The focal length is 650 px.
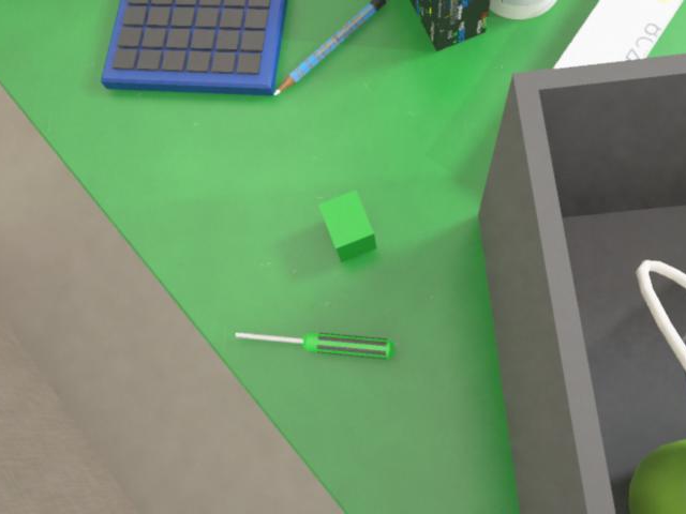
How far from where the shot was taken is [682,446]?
1.091ft

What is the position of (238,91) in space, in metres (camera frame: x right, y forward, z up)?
(-0.077, 0.481, 0.122)

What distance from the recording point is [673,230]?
0.42 meters

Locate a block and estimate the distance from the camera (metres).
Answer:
[348, 226], 0.414 metres

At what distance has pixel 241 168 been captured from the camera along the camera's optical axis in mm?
469

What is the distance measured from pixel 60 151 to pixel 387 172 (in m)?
0.24

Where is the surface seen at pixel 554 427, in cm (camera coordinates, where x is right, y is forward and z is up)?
(8.6, 26.3, -7.0)

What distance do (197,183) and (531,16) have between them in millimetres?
274

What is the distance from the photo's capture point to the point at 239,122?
0.48 metres

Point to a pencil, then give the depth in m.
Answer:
(331, 44), 0.482 m

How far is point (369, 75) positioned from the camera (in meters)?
0.48

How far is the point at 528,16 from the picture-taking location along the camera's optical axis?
477 millimetres

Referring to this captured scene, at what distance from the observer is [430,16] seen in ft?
1.51

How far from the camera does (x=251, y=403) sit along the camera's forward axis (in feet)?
3.63

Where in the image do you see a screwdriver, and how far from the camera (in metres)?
(336, 344), 0.411 metres

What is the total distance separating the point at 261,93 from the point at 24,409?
76.0 cm
